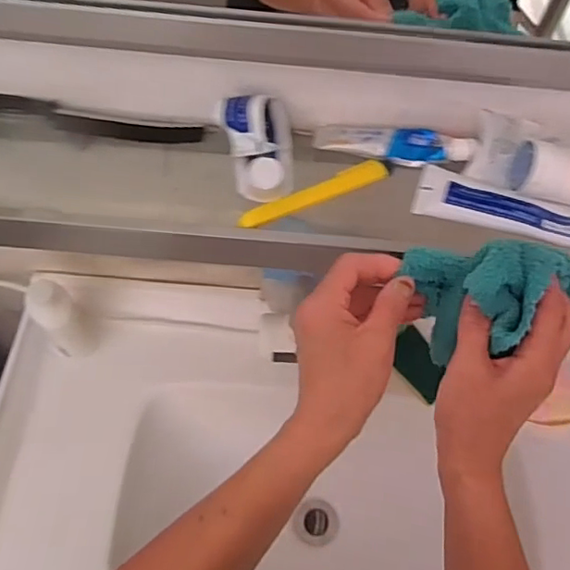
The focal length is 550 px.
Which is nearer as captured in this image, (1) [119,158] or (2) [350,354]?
(2) [350,354]

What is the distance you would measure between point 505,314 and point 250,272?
1.248 feet

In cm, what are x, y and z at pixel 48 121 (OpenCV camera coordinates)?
(-19.9, -13.8, 46.5)

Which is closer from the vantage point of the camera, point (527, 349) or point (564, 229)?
point (527, 349)

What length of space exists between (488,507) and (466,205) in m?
0.22

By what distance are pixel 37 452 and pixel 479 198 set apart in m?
0.55

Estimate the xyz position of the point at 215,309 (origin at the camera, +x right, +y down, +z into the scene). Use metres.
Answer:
(-0.091, 0.032, 0.718)

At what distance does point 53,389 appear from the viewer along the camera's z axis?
67.2 centimetres

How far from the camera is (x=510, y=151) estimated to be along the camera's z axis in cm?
43.1

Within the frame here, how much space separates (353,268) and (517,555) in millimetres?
214

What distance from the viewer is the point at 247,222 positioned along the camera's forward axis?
1.365 feet

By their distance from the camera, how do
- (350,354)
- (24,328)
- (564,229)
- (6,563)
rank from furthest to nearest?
(24,328) > (6,563) > (564,229) > (350,354)

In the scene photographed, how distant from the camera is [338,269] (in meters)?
0.37

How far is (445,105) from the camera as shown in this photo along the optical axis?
1.478 ft

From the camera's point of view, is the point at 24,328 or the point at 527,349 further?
the point at 24,328

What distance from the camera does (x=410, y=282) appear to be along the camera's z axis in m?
0.39

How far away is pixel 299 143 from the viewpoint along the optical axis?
47.4cm

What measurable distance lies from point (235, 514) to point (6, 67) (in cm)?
43.8

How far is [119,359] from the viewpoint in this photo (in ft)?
2.29

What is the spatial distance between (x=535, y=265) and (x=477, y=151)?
4.85 inches

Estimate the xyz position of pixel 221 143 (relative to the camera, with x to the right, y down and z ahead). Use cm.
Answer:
(-5.3, -11.8, 46.1)

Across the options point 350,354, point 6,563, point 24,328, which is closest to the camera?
point 350,354

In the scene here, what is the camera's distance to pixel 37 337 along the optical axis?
692 millimetres
